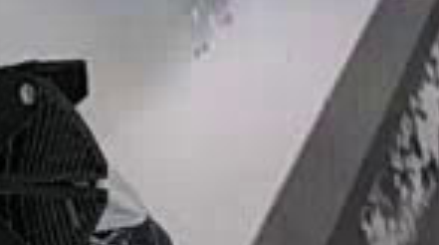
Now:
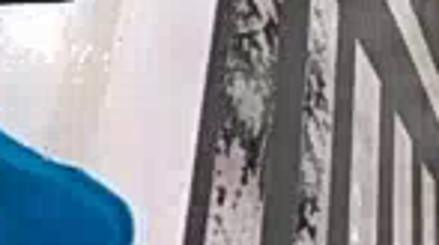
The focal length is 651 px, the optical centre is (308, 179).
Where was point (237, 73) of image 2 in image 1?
[378, 209]
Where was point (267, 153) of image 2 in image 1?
out of view
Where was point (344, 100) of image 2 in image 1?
out of view
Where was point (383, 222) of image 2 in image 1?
out of view
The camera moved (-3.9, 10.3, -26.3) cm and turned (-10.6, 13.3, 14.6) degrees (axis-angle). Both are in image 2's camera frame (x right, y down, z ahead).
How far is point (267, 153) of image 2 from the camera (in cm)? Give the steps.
In image 1: out of view, so can't triangulate
Estimated depth ≈ 271.5 cm
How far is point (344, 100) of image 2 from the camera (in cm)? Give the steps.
In image 1: out of view, so can't triangulate
Estimated depth ≈ 375.5 cm
